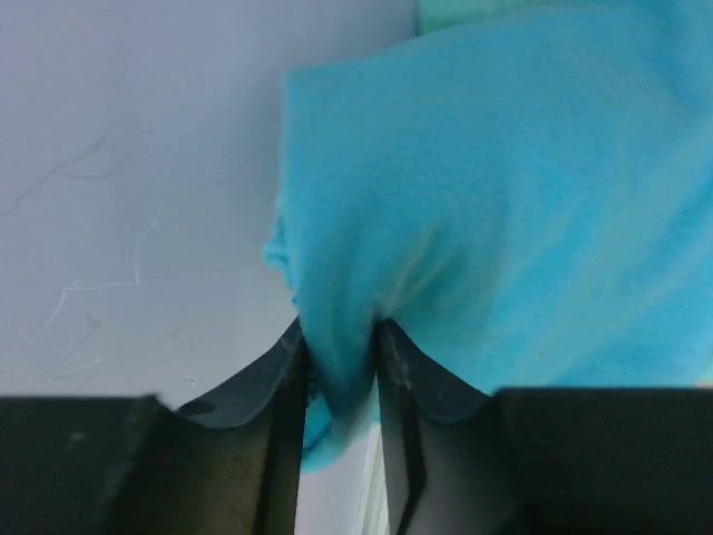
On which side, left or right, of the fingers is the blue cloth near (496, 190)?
right

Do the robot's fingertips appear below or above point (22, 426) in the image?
above

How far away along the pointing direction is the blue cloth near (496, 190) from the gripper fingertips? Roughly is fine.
5 cm

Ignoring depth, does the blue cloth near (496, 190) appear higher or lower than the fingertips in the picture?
higher

